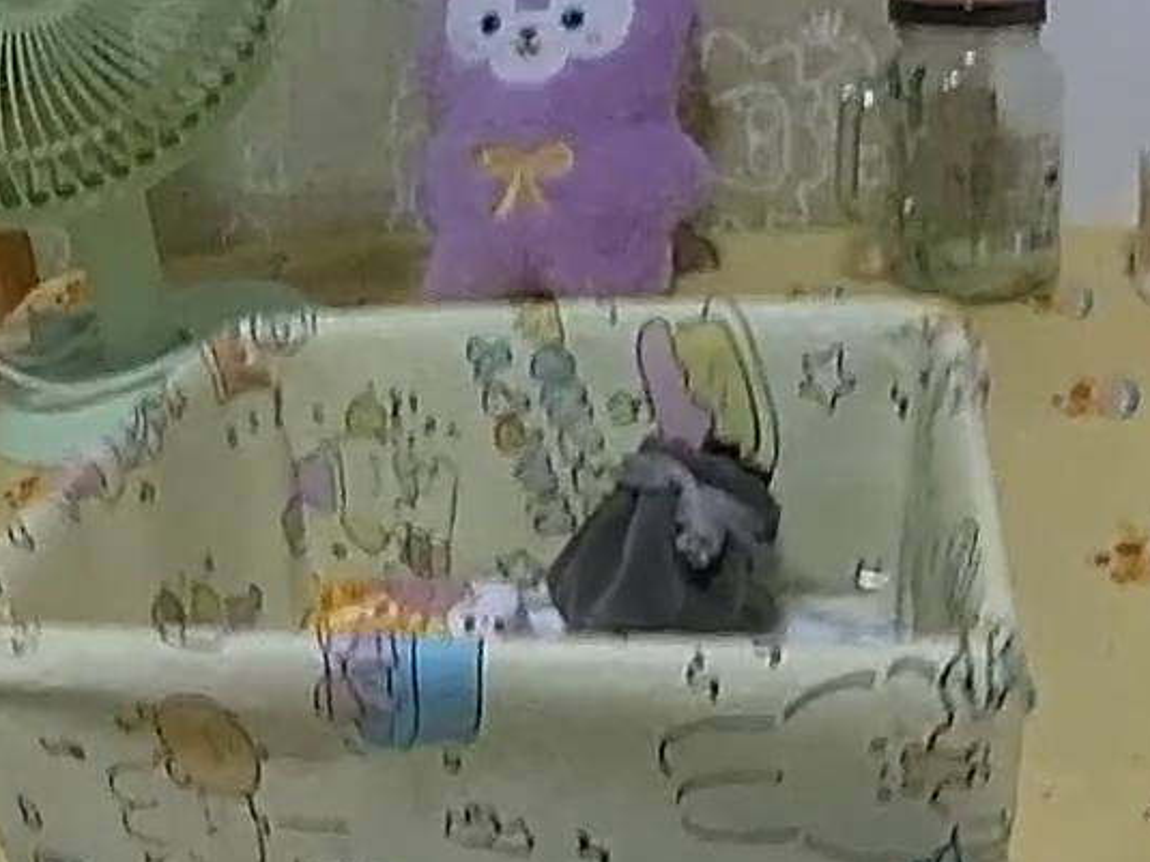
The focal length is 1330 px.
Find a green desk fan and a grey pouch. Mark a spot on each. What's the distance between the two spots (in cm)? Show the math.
Green desk fan: at (16, 16), depth ≈ 38.4 cm
Grey pouch: at (665, 553), depth ≈ 30.0 cm
Gap across the image ≈ 27.9 cm
Depth gap = 38.4 - 30.0 = 8.4 cm
Straight-line distance = sqrt(gap across the image^2 + depth gap^2) = sqrt(27.9^2 + 8.4^2) = 29.1 cm
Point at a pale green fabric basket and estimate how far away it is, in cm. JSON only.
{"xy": [478, 768], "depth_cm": 21.1}
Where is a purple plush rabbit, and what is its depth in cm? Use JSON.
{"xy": [564, 80], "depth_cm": 56.5}
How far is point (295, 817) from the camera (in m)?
0.22
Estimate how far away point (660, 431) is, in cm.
33.5
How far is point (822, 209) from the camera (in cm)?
68.3
